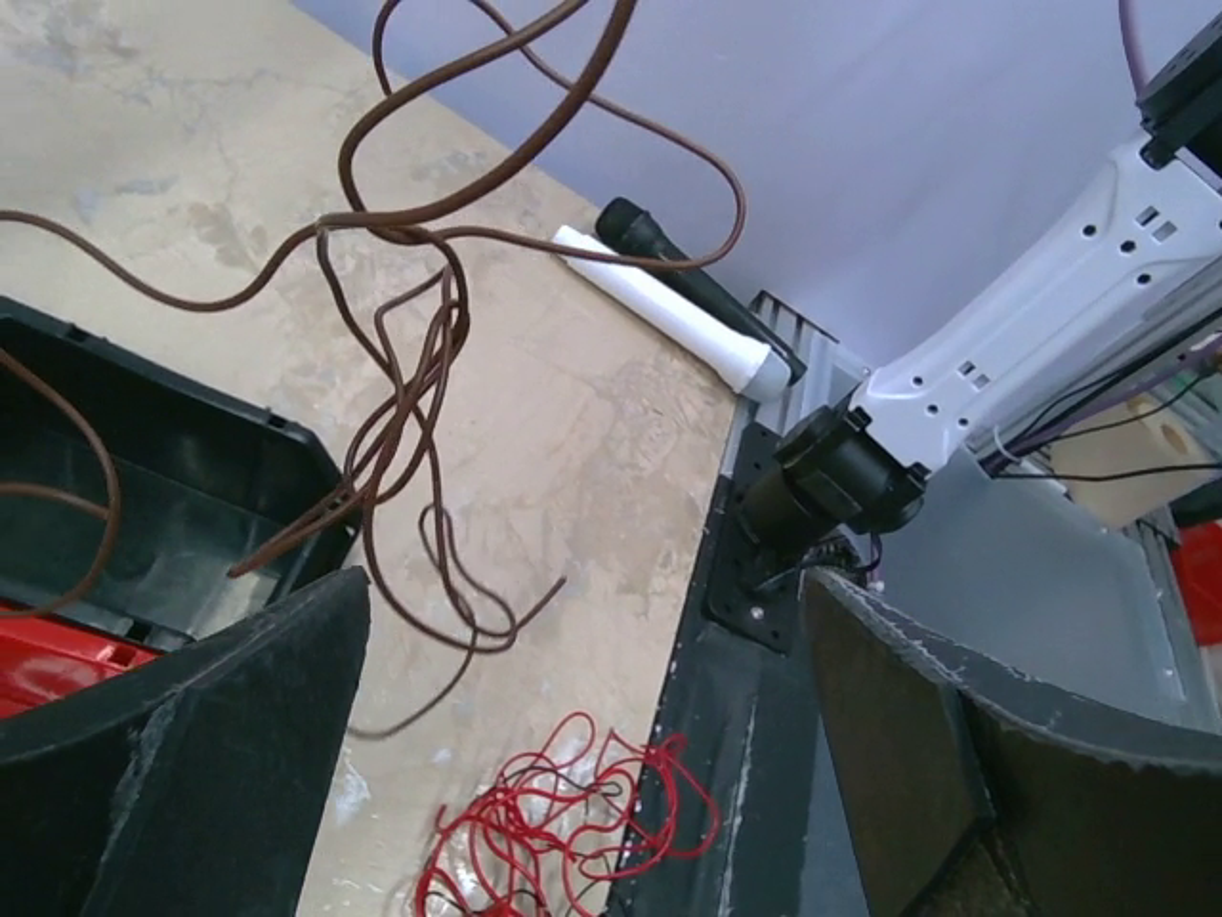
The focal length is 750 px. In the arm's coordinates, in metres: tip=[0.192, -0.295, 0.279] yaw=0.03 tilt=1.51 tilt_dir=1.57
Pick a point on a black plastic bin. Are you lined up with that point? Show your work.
Black plastic bin: at (214, 469)
Going straight down, the gripper lands at: (341, 844)
Gap right in the image ~ -0.102 m
Gap up in the image ~ 0.155 m
Image right, in the arm's axes = (cos(yaw), sin(yaw)) = (cos(0.03), sin(0.03)) = (1.000, 0.030)
Image up, in the arm's axes = (-sin(yaw), cos(yaw)) = (-0.030, 1.000)
Move = gap right * image right + gap up * image up = -0.102 * (1.000, 0.030) + 0.155 * (-0.030, 1.000) = (-0.107, 0.152) m
Goal = tip + move = (0.192, -0.295) + (-0.107, 0.152) = (0.085, -0.143) m
Distance to move = sqrt((-0.107)**2 + 0.152**2) = 0.186 m
Lined up (within 0.02 m)? 0.186 >= 0.02, so no
